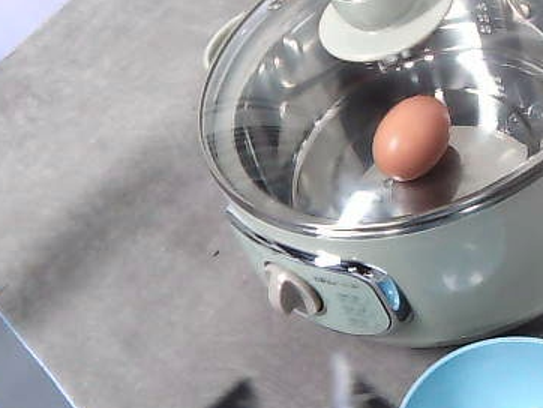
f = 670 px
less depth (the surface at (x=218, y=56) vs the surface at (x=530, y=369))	the surface at (x=530, y=369)
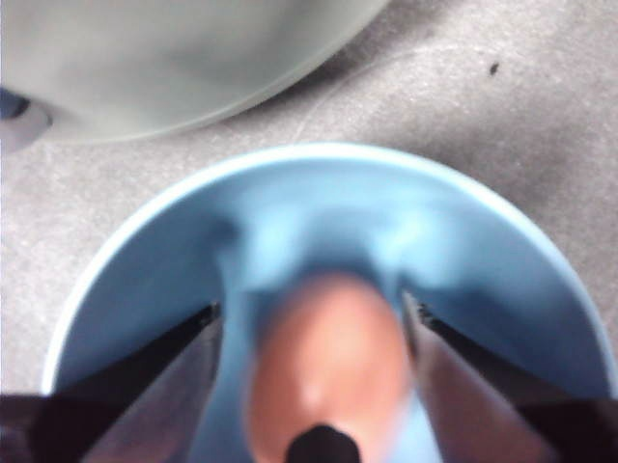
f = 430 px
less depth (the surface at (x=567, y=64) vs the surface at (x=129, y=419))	the surface at (x=129, y=419)
